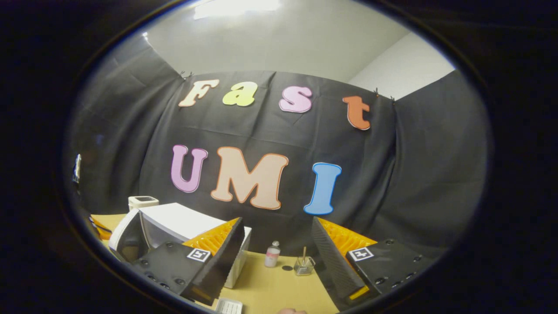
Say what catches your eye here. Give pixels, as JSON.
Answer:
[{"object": "table", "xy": [279, 288]}]

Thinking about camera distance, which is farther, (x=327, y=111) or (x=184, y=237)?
(x=327, y=111)

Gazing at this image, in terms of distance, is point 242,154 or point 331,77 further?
point 331,77

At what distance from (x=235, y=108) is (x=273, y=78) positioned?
43.8 cm

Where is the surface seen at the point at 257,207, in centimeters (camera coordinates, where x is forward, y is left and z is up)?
(76.0, 13.0, -30.8)

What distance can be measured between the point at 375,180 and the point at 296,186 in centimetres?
54.4

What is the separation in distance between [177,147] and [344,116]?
48.61 inches

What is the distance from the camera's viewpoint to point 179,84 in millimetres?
978

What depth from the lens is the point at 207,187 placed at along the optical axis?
78.1 centimetres

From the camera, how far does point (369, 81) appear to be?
4.534 feet

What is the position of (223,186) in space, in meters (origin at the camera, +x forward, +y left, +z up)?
(0.776, 0.335, -0.174)

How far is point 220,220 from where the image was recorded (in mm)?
652

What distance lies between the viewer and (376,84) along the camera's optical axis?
4.046ft

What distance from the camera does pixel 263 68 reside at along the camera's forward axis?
2.015 m

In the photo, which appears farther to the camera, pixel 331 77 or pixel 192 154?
pixel 331 77

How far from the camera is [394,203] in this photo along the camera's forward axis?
62.4 centimetres

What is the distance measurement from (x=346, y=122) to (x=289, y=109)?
0.407 metres

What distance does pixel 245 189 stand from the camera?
0.773m
